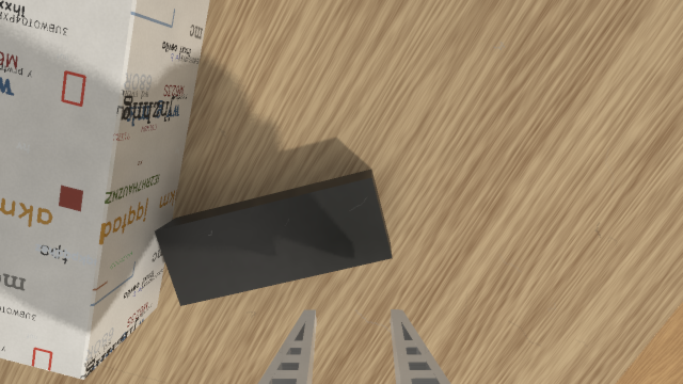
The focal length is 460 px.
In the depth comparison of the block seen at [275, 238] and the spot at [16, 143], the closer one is the spot at [16, 143].
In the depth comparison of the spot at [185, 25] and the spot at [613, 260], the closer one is the spot at [185, 25].
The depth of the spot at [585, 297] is 8 inches.
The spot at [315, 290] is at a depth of 8 inches.
